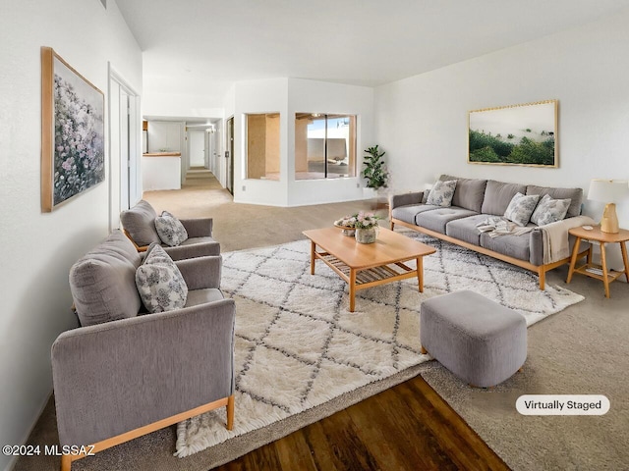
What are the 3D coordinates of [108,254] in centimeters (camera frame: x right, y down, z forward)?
(-107, 10, 186)

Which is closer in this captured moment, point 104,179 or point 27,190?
point 27,190

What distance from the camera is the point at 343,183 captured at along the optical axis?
841cm

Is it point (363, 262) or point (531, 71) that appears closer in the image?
point (363, 262)

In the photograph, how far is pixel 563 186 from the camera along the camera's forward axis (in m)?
4.36

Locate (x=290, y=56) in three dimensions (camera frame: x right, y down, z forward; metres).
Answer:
(-0.38, -2.84, 5.68)

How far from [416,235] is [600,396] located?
3533 millimetres

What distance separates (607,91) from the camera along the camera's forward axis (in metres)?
3.81

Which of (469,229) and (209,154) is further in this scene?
(209,154)

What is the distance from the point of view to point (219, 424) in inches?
68.2

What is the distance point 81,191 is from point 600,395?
3447 millimetres

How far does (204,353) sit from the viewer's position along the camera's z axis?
1.58 metres

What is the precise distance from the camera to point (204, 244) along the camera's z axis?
300 centimetres

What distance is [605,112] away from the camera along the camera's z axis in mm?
3848

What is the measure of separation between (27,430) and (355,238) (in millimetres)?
2823

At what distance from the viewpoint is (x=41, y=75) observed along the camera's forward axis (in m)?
1.82

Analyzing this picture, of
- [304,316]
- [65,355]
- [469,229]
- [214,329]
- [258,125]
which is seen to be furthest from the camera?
[258,125]

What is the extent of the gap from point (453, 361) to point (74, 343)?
185cm

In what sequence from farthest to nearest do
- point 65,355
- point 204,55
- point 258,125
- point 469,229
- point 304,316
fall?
point 258,125, point 204,55, point 469,229, point 304,316, point 65,355

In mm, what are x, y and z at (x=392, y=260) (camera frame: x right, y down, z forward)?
(674, 216, 3094)

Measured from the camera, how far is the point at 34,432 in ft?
5.53

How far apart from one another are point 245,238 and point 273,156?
3.44m

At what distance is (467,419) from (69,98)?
290 cm
